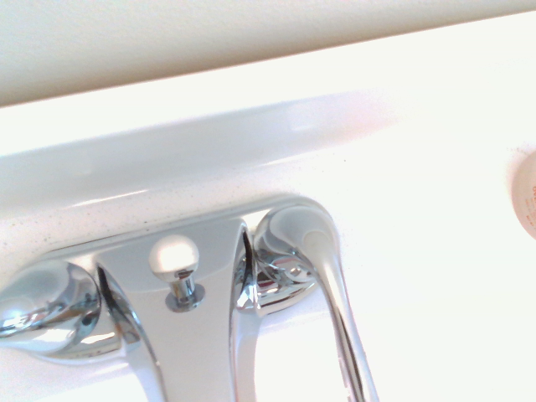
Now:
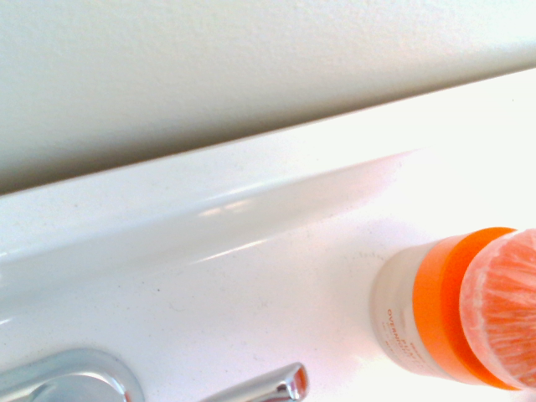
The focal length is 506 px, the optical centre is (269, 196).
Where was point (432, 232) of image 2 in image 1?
out of view
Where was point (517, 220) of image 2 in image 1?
out of view
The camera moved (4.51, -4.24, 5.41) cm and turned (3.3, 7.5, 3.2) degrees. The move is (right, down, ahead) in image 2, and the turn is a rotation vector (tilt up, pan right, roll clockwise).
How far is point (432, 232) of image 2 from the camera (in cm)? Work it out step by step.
In image 1: out of view, so can't triangulate
Depth by eye ≈ 23.8 cm
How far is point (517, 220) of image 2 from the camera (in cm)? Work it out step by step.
In image 1: out of view, so can't triangulate
Depth by eye ≈ 25.1 cm
